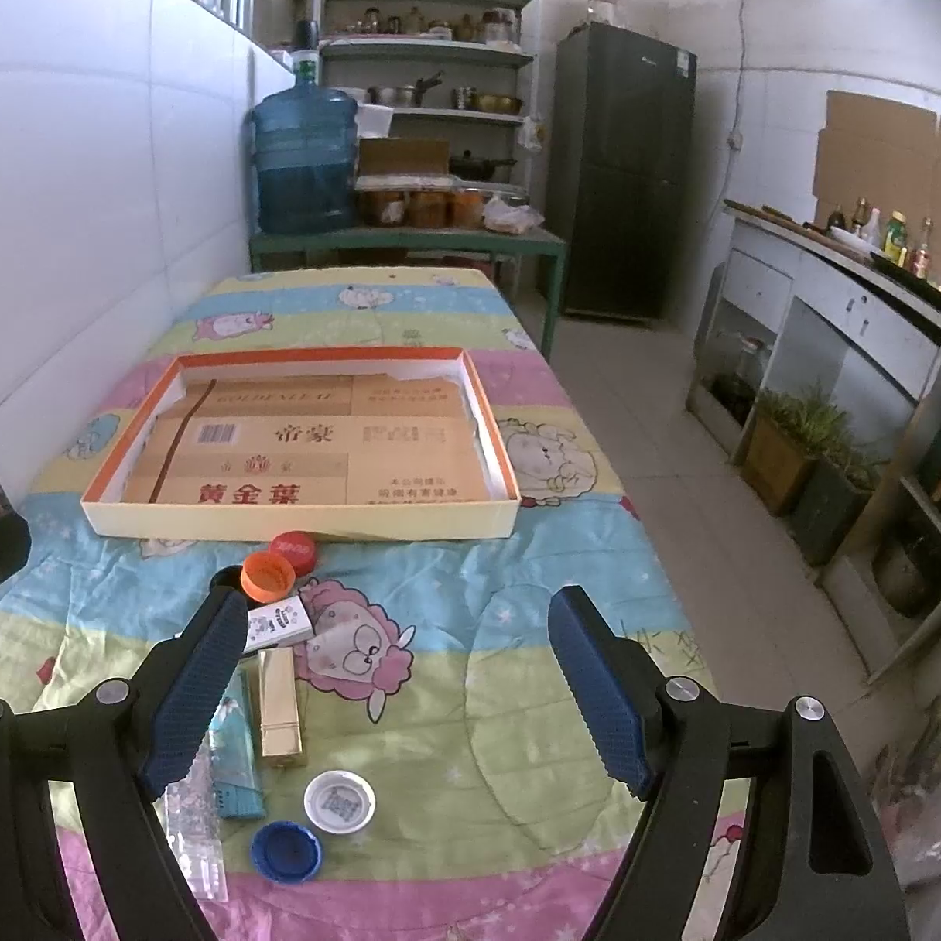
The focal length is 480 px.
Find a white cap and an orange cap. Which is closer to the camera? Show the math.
White cap: pixel (339, 799), depth ≈ 17.8 cm
Orange cap: pixel (265, 579), depth ≈ 25.5 cm
Comparison: 17.8 < 25.5
Closer to the camera: white cap
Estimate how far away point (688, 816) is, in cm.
4.2
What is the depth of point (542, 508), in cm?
33.5
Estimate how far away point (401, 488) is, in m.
0.347
